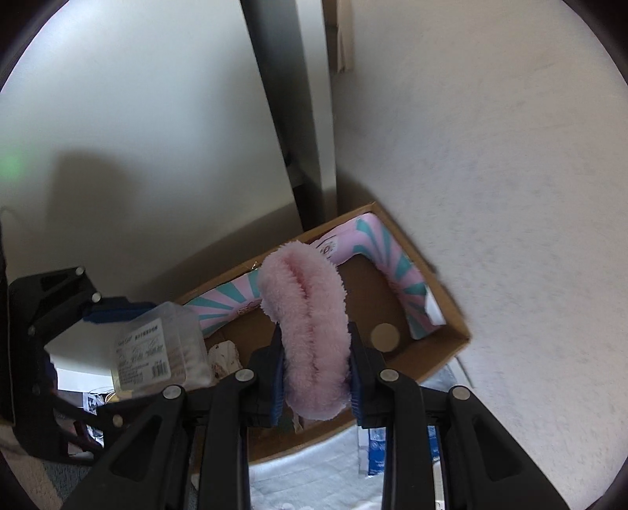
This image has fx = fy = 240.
is the spot at (x=284, y=315) nearer to camera compared to the spot at (x=173, y=391)
A. Yes B. No
Answer:
B. No
How far from the camera would you say the spot at (x=265, y=364) is?
A. 32 cm B. 8 cm C. 16 cm D. 61 cm
Answer:
B. 8 cm
Range to the spot at (x=318, y=303)?
A. 16 cm B. 11 cm
Answer:
B. 11 cm
I want to know how far the spot at (x=304, y=383) is from the spot at (x=322, y=286).
A. 3 cm B. 5 cm
Answer:
B. 5 cm
Note to self: check how much farther the spot at (x=322, y=286) is from the camera than the spot at (x=304, y=383).
A. 3 cm B. 2 cm
Answer:
A. 3 cm
Work out how far the spot at (x=284, y=315) is from the spot at (x=265, y=364).
A. 5 cm B. 3 cm C. 7 cm D. 10 cm
Answer:
B. 3 cm
